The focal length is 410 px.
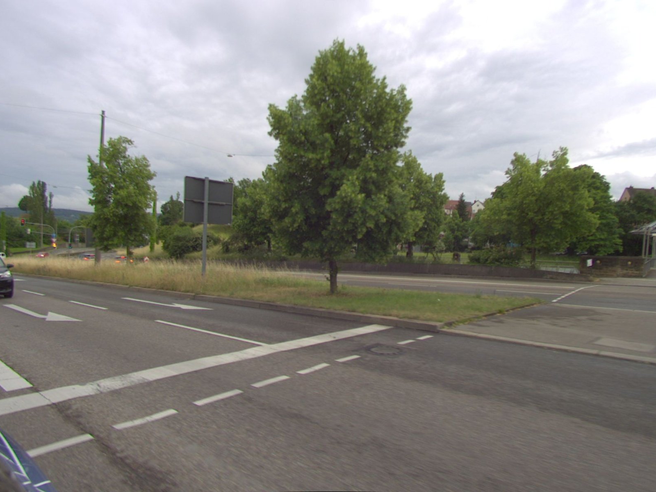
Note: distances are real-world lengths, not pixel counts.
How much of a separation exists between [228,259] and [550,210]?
3747 centimetres

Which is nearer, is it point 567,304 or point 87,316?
point 87,316

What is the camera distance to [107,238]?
78.7 ft

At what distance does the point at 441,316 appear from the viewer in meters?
9.67

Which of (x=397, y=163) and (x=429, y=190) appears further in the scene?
(x=429, y=190)

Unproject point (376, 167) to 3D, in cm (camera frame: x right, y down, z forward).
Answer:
(146, -231, 1225)

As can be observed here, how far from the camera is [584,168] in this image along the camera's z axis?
84.4 ft

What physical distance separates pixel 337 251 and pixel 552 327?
6.10 m

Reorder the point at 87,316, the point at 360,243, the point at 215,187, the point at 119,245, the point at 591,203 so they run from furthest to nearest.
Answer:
the point at 591,203 → the point at 119,245 → the point at 215,187 → the point at 360,243 → the point at 87,316

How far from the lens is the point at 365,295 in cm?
1577

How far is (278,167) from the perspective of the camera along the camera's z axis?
1306cm

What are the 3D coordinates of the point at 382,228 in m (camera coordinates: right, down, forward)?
(1.81, -0.55, 13.50)

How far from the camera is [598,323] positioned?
33.1 feet

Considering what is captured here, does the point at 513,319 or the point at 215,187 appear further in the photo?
the point at 215,187

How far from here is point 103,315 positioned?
34.5 feet

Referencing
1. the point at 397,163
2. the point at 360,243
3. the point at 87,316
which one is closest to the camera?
the point at 87,316

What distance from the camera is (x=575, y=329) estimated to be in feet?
29.6

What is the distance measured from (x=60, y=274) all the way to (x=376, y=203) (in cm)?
2385

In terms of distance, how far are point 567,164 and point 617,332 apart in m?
21.3

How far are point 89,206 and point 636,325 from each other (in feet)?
84.8

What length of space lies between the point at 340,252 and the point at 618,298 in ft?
39.9

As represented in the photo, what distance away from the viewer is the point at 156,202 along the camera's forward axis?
91.9 feet

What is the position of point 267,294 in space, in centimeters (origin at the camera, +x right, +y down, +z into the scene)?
(-221, 176, 1511)
